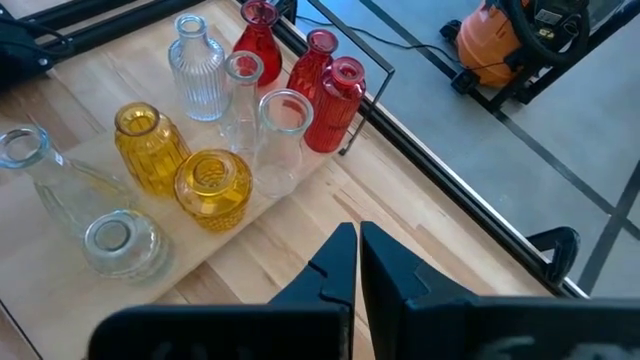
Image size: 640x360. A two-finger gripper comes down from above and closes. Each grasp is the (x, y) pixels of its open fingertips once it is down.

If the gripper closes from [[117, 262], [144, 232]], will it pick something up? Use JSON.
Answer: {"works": false, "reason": "too_narrow"}

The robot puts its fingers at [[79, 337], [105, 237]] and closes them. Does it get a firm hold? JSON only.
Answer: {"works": false, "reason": "finger_hits_object"}

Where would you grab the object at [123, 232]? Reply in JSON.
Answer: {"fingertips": [[94, 288], [163, 211]]}

